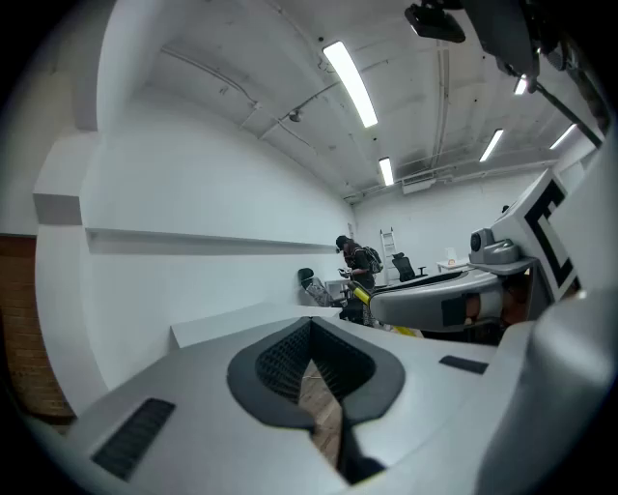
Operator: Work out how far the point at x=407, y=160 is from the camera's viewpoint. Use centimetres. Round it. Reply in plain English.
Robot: Along the camera's viewing axis, the point at x=407, y=160 is 292 centimetres out.
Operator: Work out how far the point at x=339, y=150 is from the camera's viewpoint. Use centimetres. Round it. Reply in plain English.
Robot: Along the camera's viewing axis, the point at x=339, y=150 is 259 centimetres out.
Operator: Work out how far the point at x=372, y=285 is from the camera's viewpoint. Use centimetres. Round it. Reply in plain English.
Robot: Along the camera's viewing axis, the point at x=372, y=285 is 189 centimetres out.
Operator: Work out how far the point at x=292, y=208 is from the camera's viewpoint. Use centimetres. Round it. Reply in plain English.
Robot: Along the camera's viewing axis, the point at x=292, y=208 is 218 centimetres out.
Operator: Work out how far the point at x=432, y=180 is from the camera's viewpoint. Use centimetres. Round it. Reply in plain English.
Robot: Along the camera's viewing axis, the point at x=432, y=180 is 294 centimetres out.
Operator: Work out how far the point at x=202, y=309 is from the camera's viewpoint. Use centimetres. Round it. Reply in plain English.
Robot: Along the camera's viewing axis, the point at x=202, y=309 is 108 centimetres out.
